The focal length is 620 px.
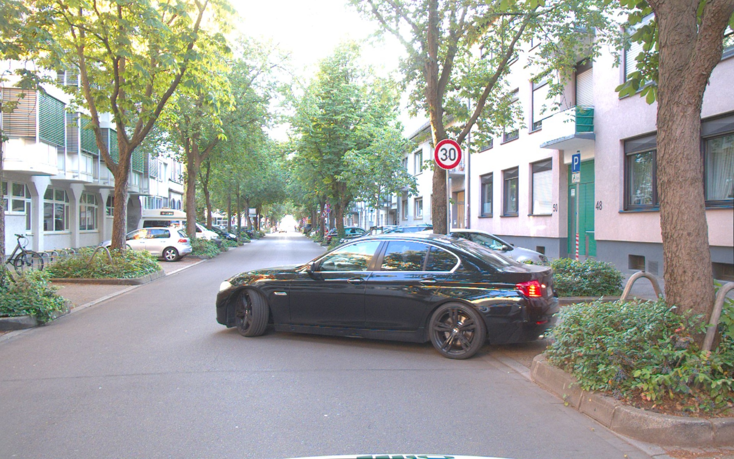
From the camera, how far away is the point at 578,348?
5794 millimetres

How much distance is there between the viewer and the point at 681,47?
5213 millimetres

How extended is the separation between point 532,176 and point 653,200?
304 inches

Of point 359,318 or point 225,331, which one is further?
point 225,331

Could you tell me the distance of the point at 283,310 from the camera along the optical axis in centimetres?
839

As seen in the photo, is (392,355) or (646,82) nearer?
(392,355)

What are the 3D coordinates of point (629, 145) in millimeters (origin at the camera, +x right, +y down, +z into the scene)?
(6975, -2089, 16809)

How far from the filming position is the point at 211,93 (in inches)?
728

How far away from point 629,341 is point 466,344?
2223 mm

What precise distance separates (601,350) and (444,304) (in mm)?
2203

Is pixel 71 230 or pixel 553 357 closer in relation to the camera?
pixel 553 357

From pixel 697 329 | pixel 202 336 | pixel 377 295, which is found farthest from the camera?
pixel 202 336

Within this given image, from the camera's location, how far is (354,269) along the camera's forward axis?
8.22m

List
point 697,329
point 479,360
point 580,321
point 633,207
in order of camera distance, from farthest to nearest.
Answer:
point 633,207 > point 479,360 > point 580,321 > point 697,329

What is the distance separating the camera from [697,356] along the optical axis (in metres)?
4.92

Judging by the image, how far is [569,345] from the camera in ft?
19.8

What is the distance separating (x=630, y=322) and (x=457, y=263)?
7.60ft

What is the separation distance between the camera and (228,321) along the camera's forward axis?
28.8 ft

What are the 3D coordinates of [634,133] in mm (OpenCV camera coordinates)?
(7015, -2361, 16594)

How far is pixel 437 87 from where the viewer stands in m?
13.2

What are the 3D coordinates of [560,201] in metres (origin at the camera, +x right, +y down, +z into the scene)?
(6.42, -0.81, 21.13)

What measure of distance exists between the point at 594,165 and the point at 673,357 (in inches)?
602

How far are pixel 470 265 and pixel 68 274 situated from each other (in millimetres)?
13191
